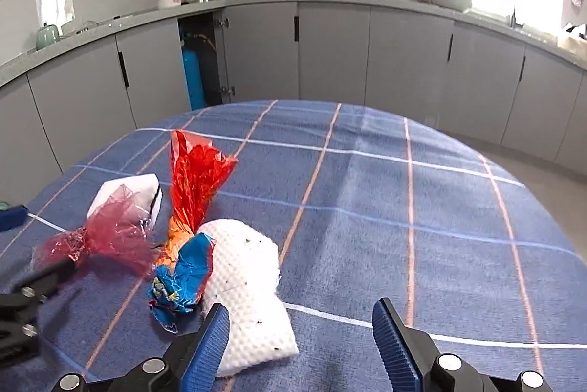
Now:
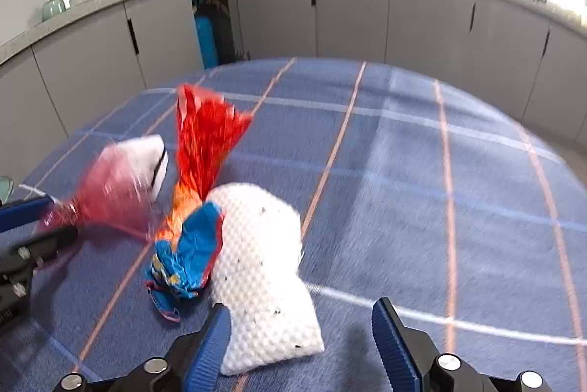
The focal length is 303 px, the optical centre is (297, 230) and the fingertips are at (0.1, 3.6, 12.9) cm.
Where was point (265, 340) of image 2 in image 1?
[249, 344]
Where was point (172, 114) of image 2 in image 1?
[165, 153]
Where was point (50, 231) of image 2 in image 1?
[52, 265]
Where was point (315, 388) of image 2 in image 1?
[292, 388]
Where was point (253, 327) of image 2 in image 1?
[239, 334]
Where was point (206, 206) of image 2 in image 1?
[198, 236]
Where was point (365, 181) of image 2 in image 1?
[335, 214]
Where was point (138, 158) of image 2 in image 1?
[137, 195]
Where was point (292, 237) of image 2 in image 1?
[271, 263]
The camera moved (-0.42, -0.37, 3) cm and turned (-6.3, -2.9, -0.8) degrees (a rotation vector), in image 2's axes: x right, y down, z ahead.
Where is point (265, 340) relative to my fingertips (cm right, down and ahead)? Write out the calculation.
Match in image 1: (249, 344)
Lens distortion: too large to triangulate
Estimated depth ≈ 11.6 cm
Right of the camera ≈ -1.3 cm
Down from the camera ≈ 4.4 cm
From the fingertips = (right, down, depth) - fingertips = (-1.3, 4.4, 11.6) - (0.1, 3.6, 12.9) = (-1.4, 0.8, -1.3) cm
Would closing now pinch that exact spot? yes
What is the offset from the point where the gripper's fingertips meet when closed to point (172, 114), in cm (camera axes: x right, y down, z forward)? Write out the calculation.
Match in image 1: (165, 153)
Lens distortion: too large to triangulate
Estimated depth ≈ 27.8 cm
Right of the camera ≈ -12.9 cm
Down from the camera ≈ -12.0 cm
From the fingertips = (right, down, depth) - fingertips = (-12.9, -12.0, 27.8) - (0.1, 3.6, 12.9) = (-13.0, -15.6, 14.9) cm
Would closing now pinch that exact spot? no
